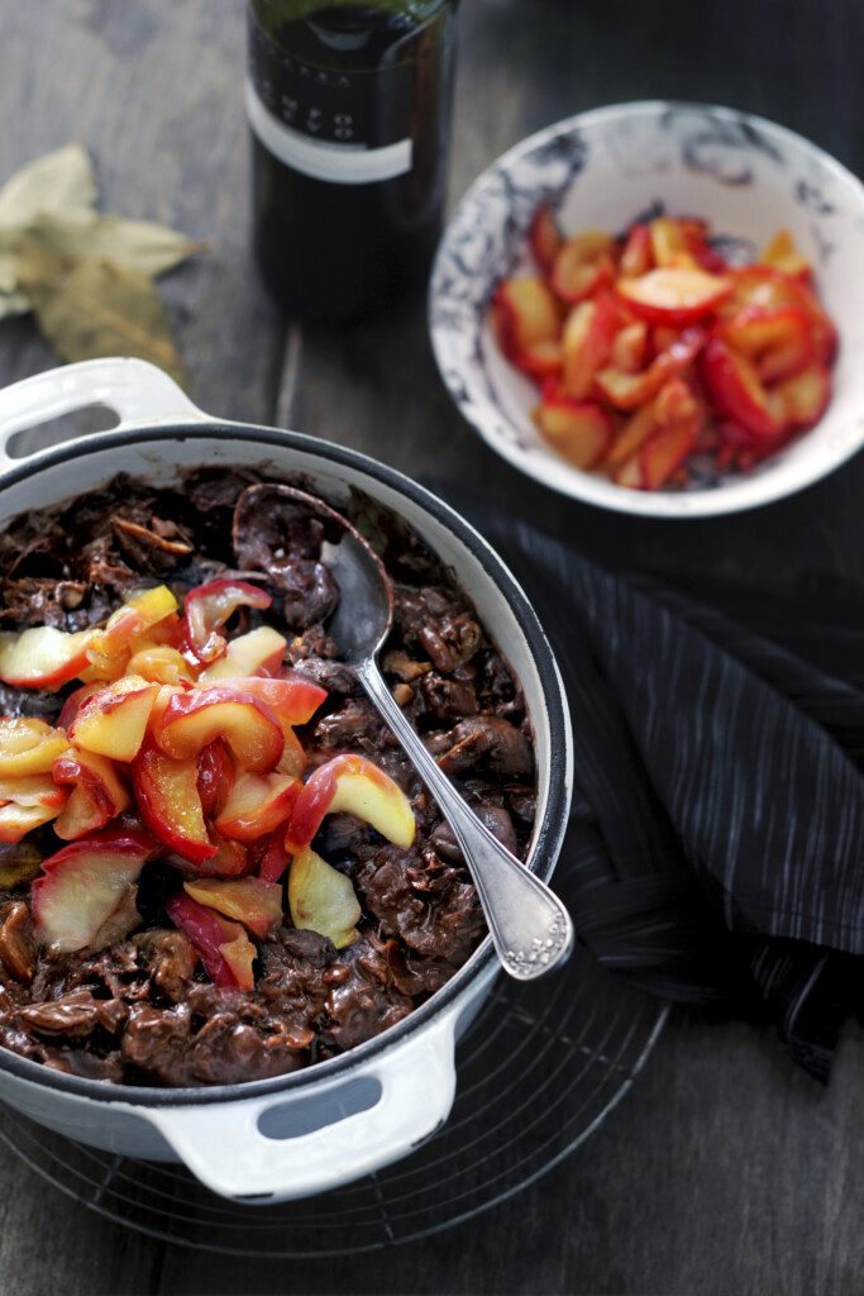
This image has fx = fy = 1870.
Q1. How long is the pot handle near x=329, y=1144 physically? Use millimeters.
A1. 93mm.

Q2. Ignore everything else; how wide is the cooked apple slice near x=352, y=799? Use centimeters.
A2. 2.2cm.

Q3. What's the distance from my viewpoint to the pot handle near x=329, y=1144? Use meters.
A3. 0.624m.

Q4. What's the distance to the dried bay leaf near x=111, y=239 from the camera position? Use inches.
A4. 37.5in.

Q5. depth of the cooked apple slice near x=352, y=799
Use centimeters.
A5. 69.0cm.

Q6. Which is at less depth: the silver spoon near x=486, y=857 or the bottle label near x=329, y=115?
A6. The silver spoon.

